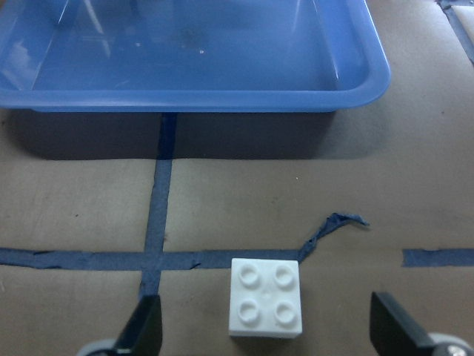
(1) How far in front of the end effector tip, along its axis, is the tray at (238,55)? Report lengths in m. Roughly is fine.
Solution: 0.12 meters
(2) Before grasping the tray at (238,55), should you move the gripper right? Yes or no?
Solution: no
